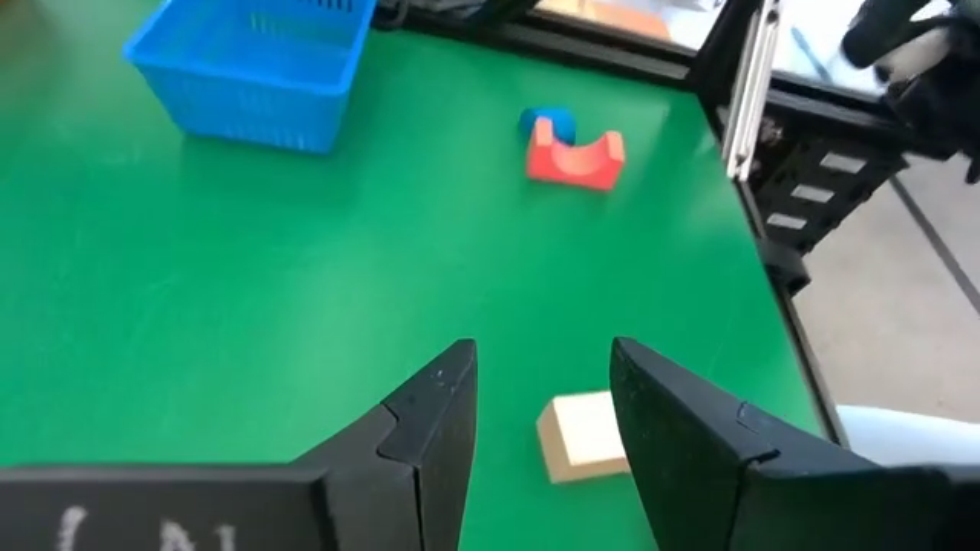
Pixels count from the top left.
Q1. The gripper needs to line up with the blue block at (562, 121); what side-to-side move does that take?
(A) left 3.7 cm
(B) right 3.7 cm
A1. (B)

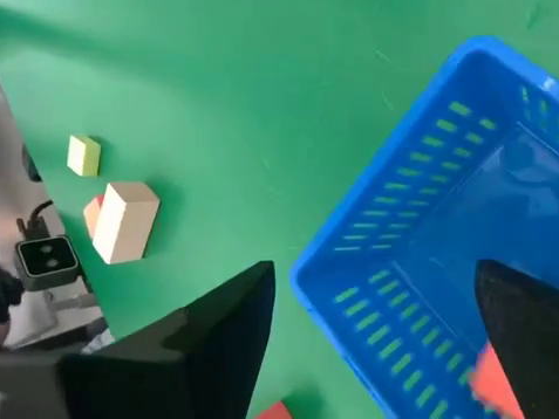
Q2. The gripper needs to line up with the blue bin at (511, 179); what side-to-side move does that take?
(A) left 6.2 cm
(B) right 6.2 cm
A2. (B)

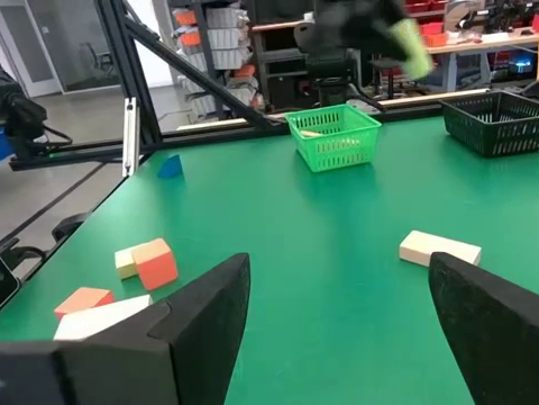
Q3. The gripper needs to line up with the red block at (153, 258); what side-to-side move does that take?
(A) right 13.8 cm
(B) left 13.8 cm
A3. (B)

